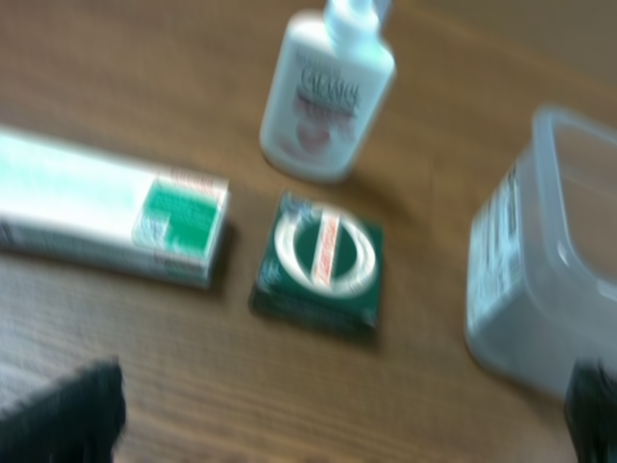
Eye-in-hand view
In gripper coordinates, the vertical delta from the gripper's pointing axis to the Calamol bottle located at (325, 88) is 27 mm up.
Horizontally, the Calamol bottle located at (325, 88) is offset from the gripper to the left.
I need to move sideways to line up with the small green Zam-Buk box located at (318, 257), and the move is 15 mm left.
